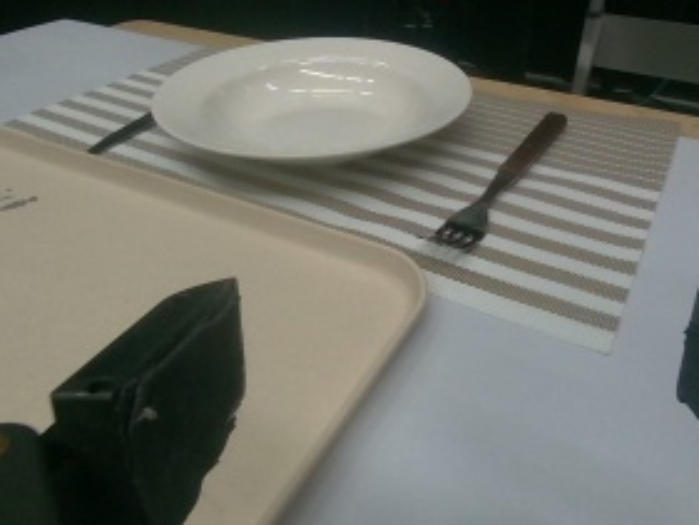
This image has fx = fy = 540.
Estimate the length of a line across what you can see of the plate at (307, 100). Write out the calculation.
Physical size ≈ 20.4 cm
Edges: (155, 113), (468, 87)
Size in the image = sqrt((468 - 155)^2 + (113 - 87)^2) = 314 px
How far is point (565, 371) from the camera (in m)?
0.222
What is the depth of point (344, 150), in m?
0.295
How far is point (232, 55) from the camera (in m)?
0.421
